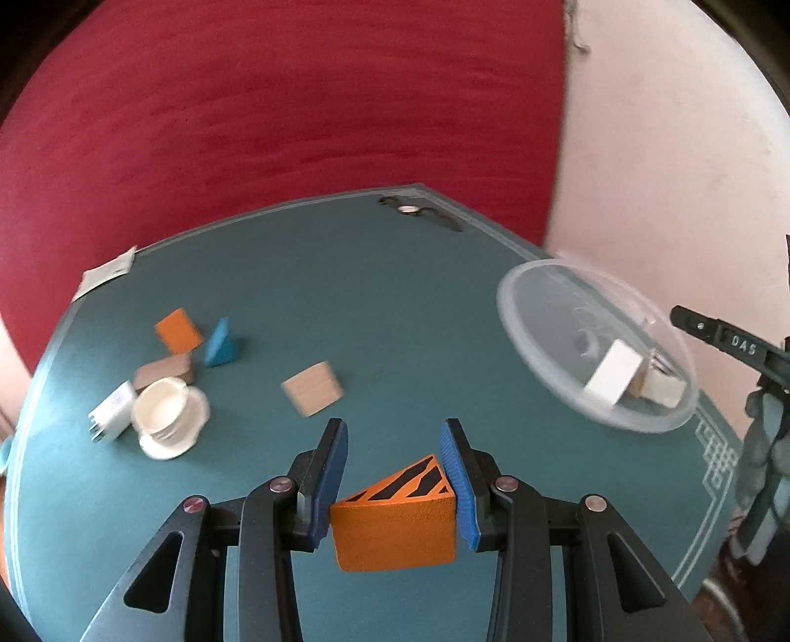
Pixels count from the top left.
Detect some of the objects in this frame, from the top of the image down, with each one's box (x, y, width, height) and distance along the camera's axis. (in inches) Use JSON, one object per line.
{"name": "clear plastic bowl", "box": [497, 259, 202, 174], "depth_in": 11.1}
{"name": "orange block", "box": [155, 308, 48, 46], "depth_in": 9.1}
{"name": "blue triangular block", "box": [204, 318, 33, 49], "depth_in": 8.6}
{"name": "white paper", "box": [584, 339, 60, 67], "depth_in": 7.7}
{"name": "brown wooden block", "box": [133, 352, 61, 41], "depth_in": 8.1}
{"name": "brown wooden block", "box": [281, 361, 62, 56], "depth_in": 7.9}
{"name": "white cup", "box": [132, 377, 57, 63], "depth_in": 6.6}
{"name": "white saucer", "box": [139, 386, 71, 74], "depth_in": 7.3}
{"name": "orange block", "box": [330, 455, 126, 116], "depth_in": 3.1}

